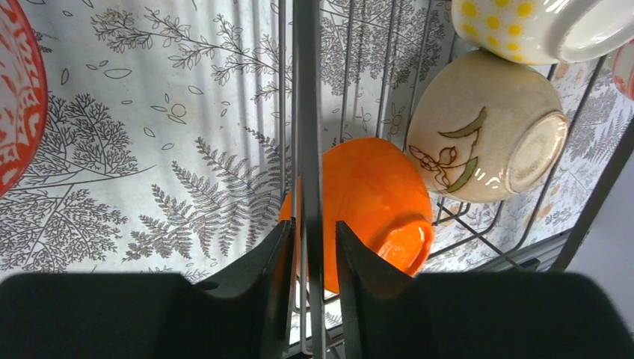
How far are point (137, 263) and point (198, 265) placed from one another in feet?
0.129

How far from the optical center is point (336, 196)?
0.577 ft

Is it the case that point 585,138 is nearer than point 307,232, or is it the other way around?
point 307,232

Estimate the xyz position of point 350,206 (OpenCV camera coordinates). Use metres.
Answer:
(0.017, 0.013, 0.175)

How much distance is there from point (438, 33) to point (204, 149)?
7.45 inches

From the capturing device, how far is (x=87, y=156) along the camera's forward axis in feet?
0.530

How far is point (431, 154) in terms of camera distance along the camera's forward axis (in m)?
0.228

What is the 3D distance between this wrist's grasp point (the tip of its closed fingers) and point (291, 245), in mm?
21

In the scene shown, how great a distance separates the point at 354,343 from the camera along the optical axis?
0.080m

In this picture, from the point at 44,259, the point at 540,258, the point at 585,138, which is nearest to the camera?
the point at 44,259

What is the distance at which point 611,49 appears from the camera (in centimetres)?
18.1

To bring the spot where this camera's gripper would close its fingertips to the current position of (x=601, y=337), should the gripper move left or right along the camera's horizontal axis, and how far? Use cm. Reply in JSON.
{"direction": "right", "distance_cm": 2.9}

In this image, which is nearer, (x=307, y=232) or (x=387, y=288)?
(x=387, y=288)

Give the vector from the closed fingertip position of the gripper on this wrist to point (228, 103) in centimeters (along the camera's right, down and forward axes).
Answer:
(-5.0, -6.5, 3.6)

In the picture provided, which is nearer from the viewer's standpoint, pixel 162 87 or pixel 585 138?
pixel 162 87

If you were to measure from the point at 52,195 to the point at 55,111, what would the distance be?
0.145 ft

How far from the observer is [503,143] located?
0.658 ft

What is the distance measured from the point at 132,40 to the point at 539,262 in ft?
2.306

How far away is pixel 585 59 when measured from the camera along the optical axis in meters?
0.186

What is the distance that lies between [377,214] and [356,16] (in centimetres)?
12.4

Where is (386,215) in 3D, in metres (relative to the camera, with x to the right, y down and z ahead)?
(0.037, 0.018, 0.177)

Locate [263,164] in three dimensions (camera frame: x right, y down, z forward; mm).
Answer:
(-37, -12, 216)

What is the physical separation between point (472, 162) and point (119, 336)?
0.222m

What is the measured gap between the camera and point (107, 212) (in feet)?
0.587

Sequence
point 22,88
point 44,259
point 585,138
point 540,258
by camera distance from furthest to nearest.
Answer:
point 540,258, point 585,138, point 44,259, point 22,88

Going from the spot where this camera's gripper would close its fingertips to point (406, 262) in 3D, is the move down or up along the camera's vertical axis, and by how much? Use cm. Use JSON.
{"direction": "down", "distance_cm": 3.1}

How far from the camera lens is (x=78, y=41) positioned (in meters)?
0.140
